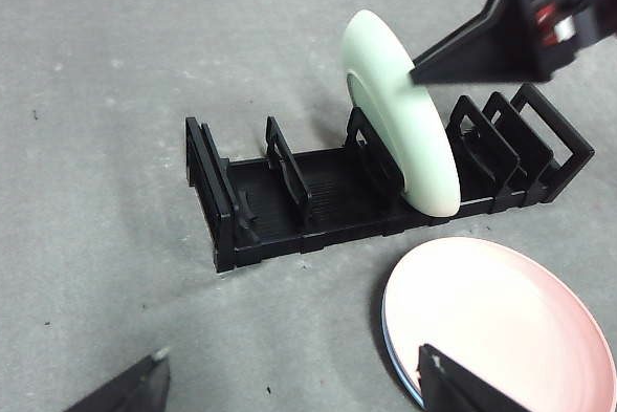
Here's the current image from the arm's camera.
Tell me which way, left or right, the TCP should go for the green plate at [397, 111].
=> Right
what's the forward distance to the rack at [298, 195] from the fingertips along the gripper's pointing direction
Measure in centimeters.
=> 30.6 centimeters
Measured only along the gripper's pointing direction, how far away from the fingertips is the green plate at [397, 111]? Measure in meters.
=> 0.258 meters
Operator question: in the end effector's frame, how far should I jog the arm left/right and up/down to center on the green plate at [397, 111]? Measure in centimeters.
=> Right 7.4 centimeters and up 4.2 centimeters
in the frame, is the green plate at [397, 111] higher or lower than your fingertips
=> Higher
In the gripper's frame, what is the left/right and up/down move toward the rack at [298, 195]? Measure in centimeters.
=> Right 0.2 centimeters and down 3.4 centimeters
